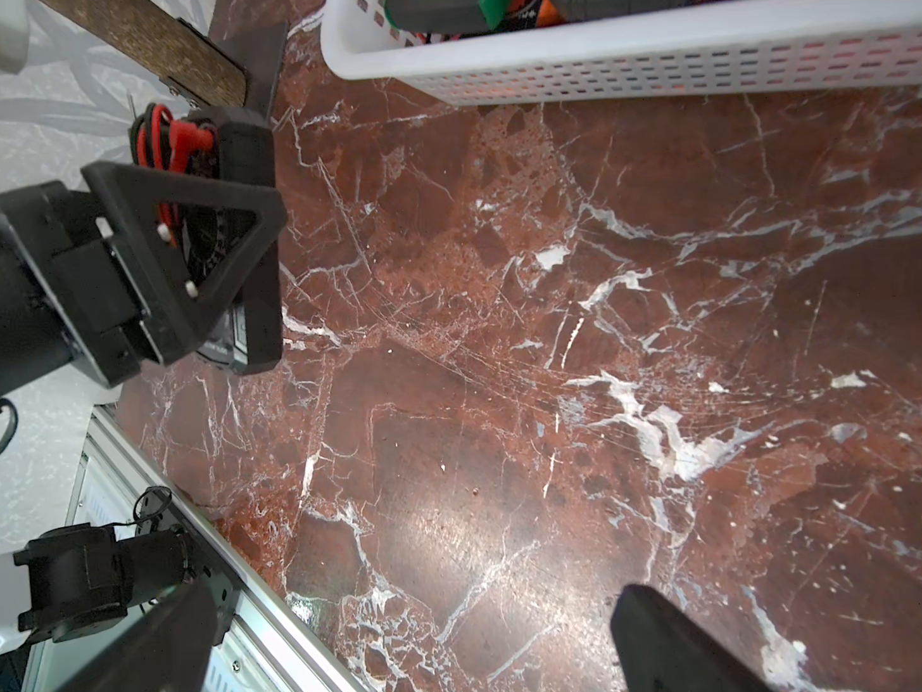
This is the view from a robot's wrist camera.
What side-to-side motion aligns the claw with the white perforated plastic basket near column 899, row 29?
right 0.149 m
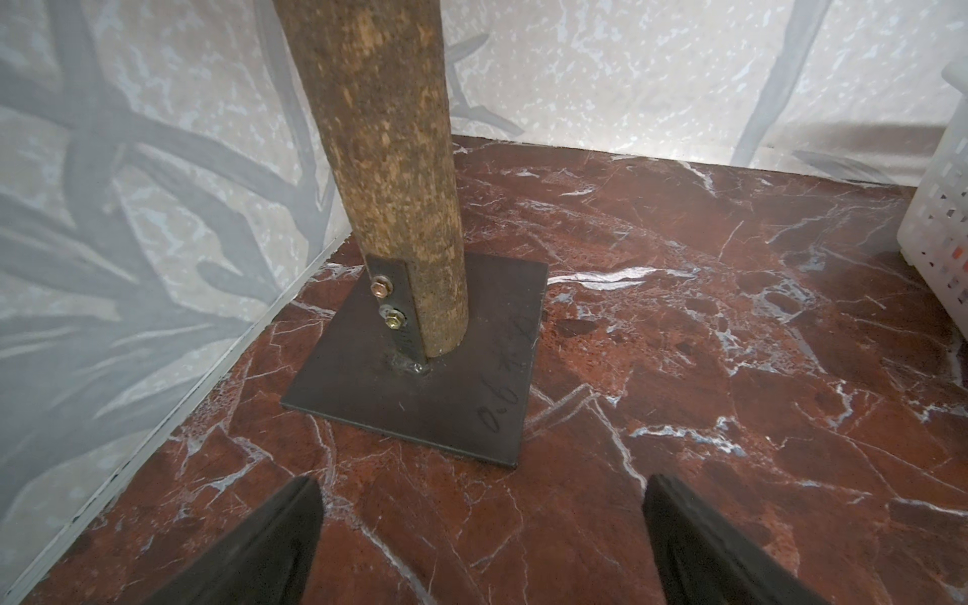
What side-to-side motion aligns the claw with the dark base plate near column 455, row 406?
left 0.015 m
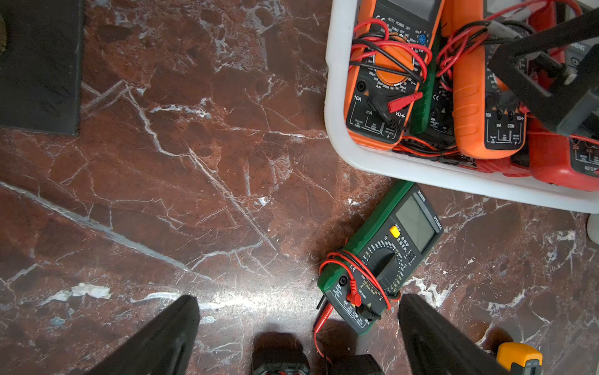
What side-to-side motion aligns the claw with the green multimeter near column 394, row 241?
right 0.113 m
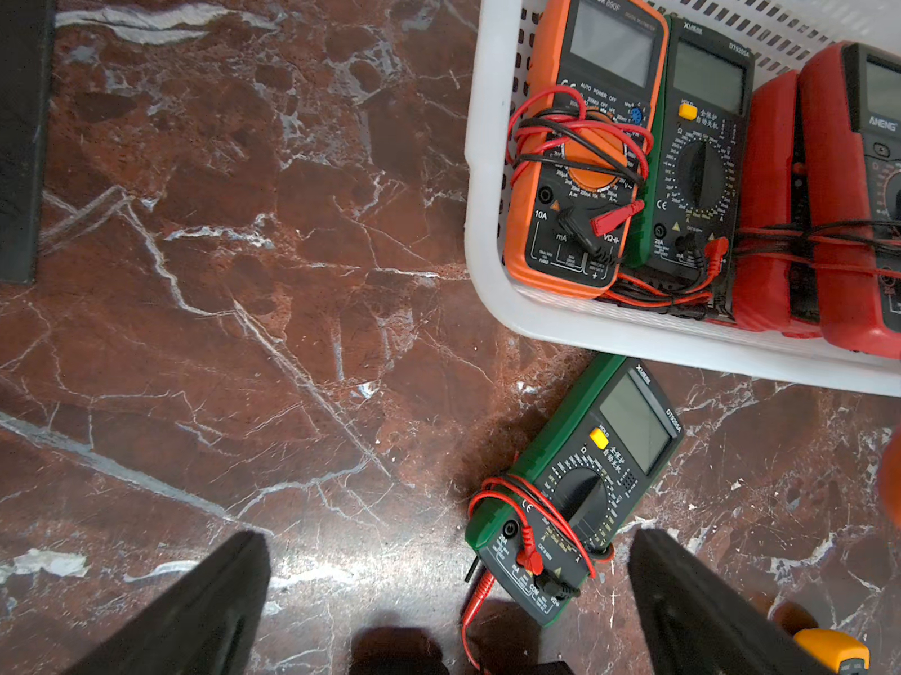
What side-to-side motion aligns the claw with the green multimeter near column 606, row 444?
right 0.105 m
